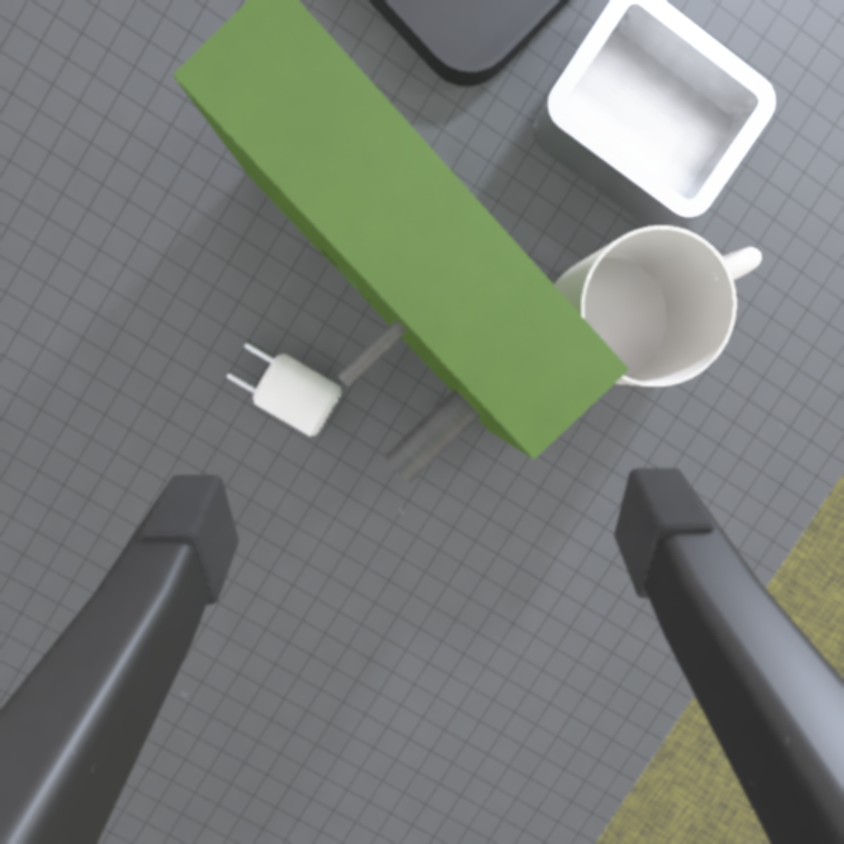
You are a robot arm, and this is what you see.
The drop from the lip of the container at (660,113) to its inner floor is 24 mm.
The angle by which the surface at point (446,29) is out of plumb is 90°.
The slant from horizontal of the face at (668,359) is 90°.
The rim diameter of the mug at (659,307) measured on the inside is 69 mm.
